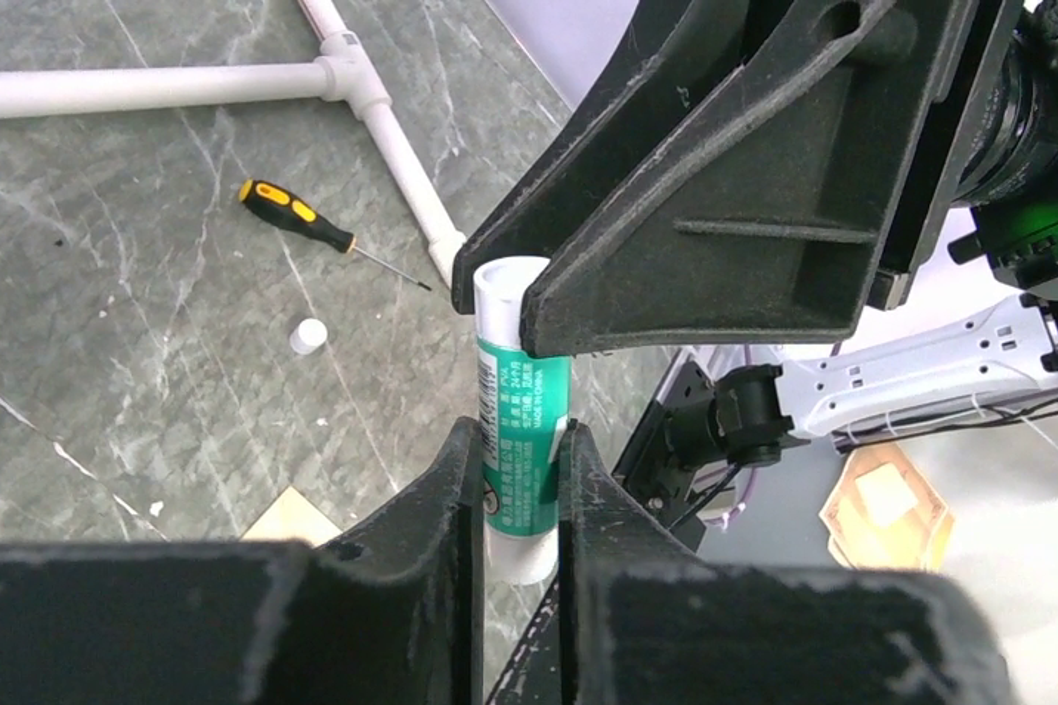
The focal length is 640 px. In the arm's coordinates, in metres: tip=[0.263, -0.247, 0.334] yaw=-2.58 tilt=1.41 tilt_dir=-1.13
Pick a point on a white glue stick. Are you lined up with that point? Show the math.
White glue stick: pixel (522, 383)
Spot straight below the gripper: (215, 581)
Gap right in the image ≈ -0.018 m (measured in the arm's xy plane; from this camera angle, the point appears right of the landing spot)
Gap up in the image ≈ 0.000 m
Image right, in the arm's axes = (cos(yaw), sin(yaw)) = (cos(-2.58), sin(-2.58)) = (-0.846, -0.533)
Image up, in the arm's axes = (-sin(yaw), cos(yaw)) = (0.533, -0.846)
Move = gap right * image right + gap up * image up = -0.018 * (-0.846, -0.533) + 0.000 * (0.533, -0.846) = (0.015, 0.010) m
New position = tip + move = (0.263, -0.247) + (0.015, 0.010) = (0.278, -0.237) m
Distance to move = sqrt(0.015^2 + 0.010^2) = 0.018 m
Lined up (within 0.02 m)? 0.018 < 0.02, so yes
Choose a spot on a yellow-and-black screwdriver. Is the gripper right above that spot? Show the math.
Yellow-and-black screwdriver: pixel (271, 200)
Spot straight below the gripper: (215, 581)
Gap right in the image ≈ -0.031 m (measured in the arm's xy plane; from this camera angle, the point appears right of the landing spot)
Gap up in the image ≈ 0.250 m
Image right, in the arm's axes = (cos(yaw), sin(yaw)) = (cos(-2.58), sin(-2.58)) = (-0.846, -0.533)
Image up, in the arm's axes = (-sin(yaw), cos(yaw)) = (0.533, -0.846)
Move = gap right * image right + gap up * image up = -0.031 * (-0.846, -0.533) + 0.250 * (0.533, -0.846) = (0.159, -0.195) m
New position = tip + move = (0.263, -0.247) + (0.159, -0.195) = (0.422, -0.442) m
Distance to move = sqrt(0.159^2 + (-0.195)^2) = 0.252 m
Lined up (within 0.02 m)? 0.252 >= 0.02, so no
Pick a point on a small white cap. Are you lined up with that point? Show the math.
Small white cap: pixel (309, 336)
Spot straight below the gripper: (215, 581)
Gap right in the image ≈ 0.017 m
Gap up in the image ≈ 0.161 m
Image right, in the arm's axes = (cos(yaw), sin(yaw)) = (cos(-2.58), sin(-2.58)) = (-0.846, -0.533)
Image up, in the arm's axes = (-sin(yaw), cos(yaw)) = (0.533, -0.846)
Move = gap right * image right + gap up * image up = 0.017 * (-0.846, -0.533) + 0.161 * (0.533, -0.846) = (0.071, -0.145) m
New position = tip + move = (0.263, -0.247) + (0.071, -0.145) = (0.334, -0.392) m
Distance to move = sqrt(0.071^2 + (-0.145)^2) = 0.161 m
Lined up (within 0.02 m)? 0.161 >= 0.02, so no
